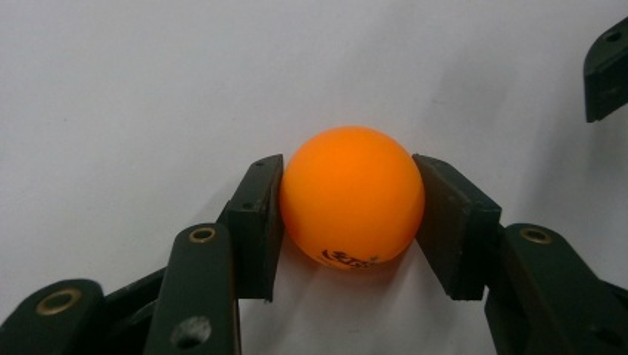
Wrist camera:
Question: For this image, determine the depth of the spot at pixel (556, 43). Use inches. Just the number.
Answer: 6.3

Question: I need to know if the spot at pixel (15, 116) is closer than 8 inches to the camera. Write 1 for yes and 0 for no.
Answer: 1

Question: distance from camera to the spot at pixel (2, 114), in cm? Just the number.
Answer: 12.6

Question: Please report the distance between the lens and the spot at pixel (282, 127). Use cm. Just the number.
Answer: 12.9

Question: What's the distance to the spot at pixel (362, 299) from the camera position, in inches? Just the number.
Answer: 3.8

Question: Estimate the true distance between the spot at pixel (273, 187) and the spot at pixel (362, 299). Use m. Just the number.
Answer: 0.045

